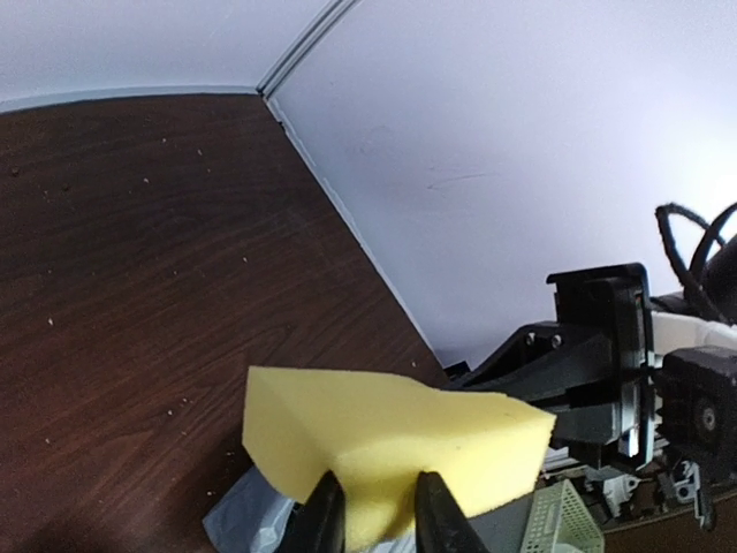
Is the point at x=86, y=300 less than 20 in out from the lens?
Yes.
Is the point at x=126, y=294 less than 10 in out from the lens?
No.
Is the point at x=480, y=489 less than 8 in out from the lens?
Yes.
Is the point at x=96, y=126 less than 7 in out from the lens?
No.
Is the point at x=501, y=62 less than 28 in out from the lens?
Yes.
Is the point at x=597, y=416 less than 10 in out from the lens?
Yes.
